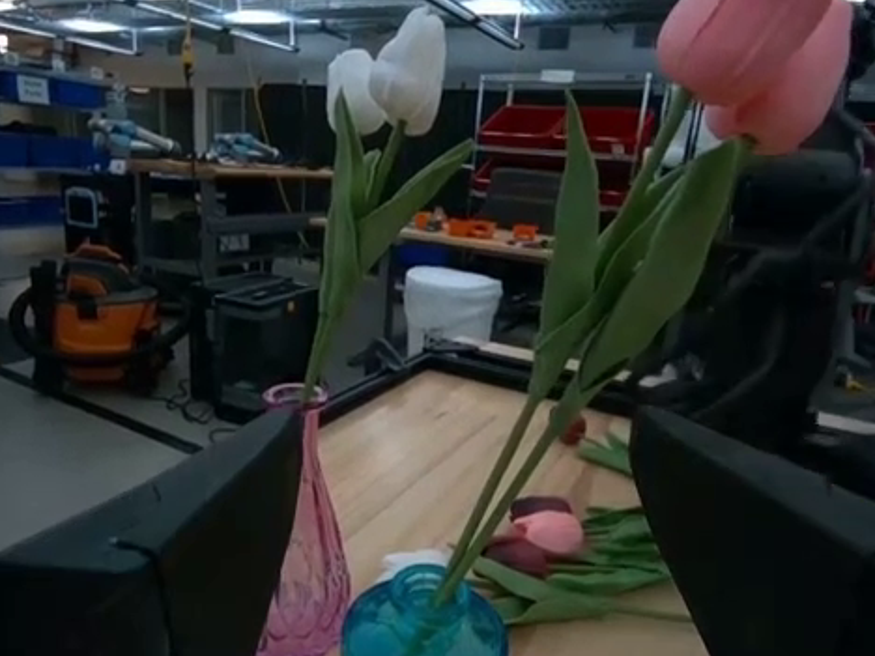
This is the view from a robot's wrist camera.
Tell me the sideways offset of the teal vase near (419, 623) relative to the end effector.
Answer: 1.0 centimeters left
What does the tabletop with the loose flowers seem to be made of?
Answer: Light-coloured wood
How far forward until the jaws are level with the teal vase near (419, 623)?
Answer: approximately 9.9 centimeters
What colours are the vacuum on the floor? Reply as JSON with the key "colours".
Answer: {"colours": ["orange", "black"]}
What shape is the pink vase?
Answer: It has a wide base that tapers to a long, narrow neck with a flared rim.
